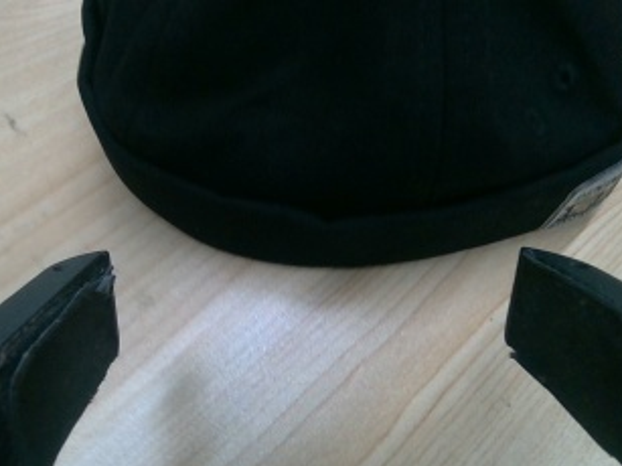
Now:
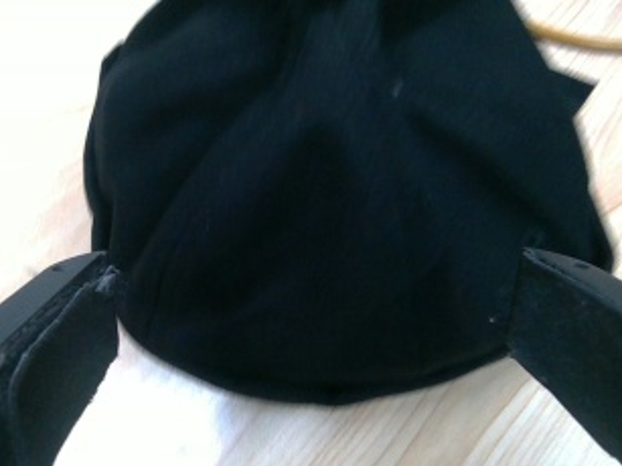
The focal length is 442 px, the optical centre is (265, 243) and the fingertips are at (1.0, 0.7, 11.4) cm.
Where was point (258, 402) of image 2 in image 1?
[242, 260]
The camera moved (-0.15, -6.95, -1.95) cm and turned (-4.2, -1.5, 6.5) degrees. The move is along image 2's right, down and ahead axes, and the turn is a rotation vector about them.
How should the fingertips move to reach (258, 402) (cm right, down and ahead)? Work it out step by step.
In image 1: (242, 260)
Lens distortion: small
With the camera's turn undone = (242, 260) rotated by (4.2, 1.5, -6.5) degrees = (254, 229)
Parallax in y = 229 - 402 = -173 px
Pixels from centre = 229 - 243 = -14 px
Depth = (focal length · move down - pixels from centre · move ahead) / parallax = (442 · (-6.95) - (-14) · (-1.95)) / (-173) = (-3071.9 - 27.3) / (-173) = -3099.2 / (-173) = 17.9 cm
Right of the camera = (x - centre x) · depth / focal length = (258 - 265) · 17.9 / 442 = -0.3 cm
Down from the camera = (y - centre y) · depth / focal length = (402 - 243) · 17.9 / 442 = 6.4 cm
From the fingertips = (right, down, depth) - fingertips = (-0.3, 6.4, 17.9) - (1.0, 0.7, 11.4) = (-1.3, 5.7, 6.5) cm
Is that point where the fingertips would close? no
